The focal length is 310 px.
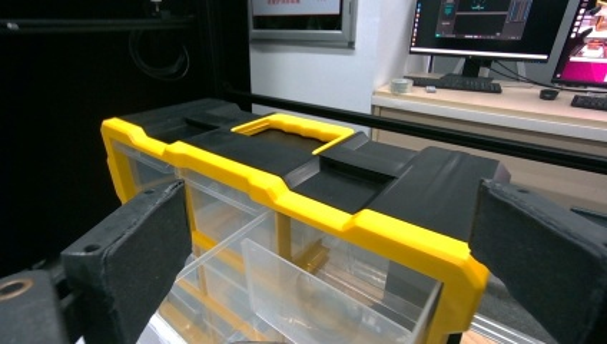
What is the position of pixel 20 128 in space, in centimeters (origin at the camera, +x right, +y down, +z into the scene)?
(-97.4, -15.0, 106.6)

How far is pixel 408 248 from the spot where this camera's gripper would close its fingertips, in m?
0.075

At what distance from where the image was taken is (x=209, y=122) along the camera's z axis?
1.113 feet

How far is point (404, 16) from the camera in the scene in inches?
55.20

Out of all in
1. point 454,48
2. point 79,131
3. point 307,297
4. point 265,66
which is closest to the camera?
point 307,297

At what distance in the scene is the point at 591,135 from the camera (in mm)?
987

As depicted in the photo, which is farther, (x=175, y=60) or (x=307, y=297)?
(x=175, y=60)

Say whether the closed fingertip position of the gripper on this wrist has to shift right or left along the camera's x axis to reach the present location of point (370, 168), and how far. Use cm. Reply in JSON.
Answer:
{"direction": "right", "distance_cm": 4.3}

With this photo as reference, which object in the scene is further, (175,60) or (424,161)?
(175,60)

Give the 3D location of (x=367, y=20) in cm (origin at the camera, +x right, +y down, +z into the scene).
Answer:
(25.6, -60.1, 123.6)

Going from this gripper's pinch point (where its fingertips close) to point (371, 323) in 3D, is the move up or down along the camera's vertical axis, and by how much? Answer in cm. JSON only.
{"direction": "down", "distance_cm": 7.3}

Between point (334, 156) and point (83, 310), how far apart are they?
214mm

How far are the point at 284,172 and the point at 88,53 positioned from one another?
1.303m

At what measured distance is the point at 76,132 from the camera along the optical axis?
1212 millimetres

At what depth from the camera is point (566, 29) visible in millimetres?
1206

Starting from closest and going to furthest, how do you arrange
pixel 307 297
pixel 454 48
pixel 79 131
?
1. pixel 307 297
2. pixel 79 131
3. pixel 454 48

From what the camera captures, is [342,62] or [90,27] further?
[342,62]

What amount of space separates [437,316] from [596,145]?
1223 millimetres

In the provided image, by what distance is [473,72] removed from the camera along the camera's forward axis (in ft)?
4.895

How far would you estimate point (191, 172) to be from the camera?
27.4 cm

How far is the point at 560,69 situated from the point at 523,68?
17.8 cm

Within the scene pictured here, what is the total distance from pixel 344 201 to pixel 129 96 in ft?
4.639

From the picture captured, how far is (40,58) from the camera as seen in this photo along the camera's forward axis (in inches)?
41.30

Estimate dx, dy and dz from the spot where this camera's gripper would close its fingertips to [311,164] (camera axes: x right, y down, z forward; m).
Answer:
(-0.002, -0.013, 0.137)

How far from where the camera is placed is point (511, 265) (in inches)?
3.11

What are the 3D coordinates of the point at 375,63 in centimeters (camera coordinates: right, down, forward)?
(30.0, -44.5, 128.2)

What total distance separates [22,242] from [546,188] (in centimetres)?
199.1
